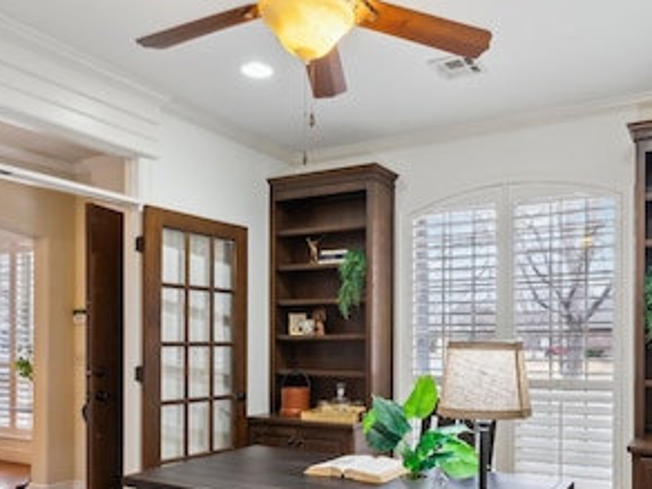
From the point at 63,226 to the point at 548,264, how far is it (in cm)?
422

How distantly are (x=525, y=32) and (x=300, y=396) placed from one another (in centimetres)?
291

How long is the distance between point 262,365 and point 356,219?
1.34 meters

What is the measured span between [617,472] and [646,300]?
112cm

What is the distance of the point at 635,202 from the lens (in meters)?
3.34

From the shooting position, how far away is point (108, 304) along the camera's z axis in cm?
413

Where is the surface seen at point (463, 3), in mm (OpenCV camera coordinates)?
(628, -1040, 2786)

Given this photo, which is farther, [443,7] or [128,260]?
[128,260]

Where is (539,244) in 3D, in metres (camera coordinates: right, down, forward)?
(1.44, 0.01, 3.94)

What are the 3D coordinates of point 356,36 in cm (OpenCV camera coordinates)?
(18, -100, 319)

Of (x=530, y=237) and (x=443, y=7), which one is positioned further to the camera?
(x=530, y=237)

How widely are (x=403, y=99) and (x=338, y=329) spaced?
1837mm

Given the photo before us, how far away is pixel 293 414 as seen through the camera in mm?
4439

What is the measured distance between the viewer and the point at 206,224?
171 inches

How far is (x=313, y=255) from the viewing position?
4829mm

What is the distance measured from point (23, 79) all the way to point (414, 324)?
107 inches

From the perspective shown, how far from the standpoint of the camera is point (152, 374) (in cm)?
385

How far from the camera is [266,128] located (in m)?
4.61

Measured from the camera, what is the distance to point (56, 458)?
17.6 ft

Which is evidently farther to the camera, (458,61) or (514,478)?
(458,61)

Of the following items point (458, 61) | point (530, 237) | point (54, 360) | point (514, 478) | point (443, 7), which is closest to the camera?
point (514, 478)

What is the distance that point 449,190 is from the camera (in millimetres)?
4375

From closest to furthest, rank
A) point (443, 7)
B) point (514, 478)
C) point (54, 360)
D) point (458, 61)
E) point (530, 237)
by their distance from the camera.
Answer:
1. point (514, 478)
2. point (443, 7)
3. point (458, 61)
4. point (530, 237)
5. point (54, 360)
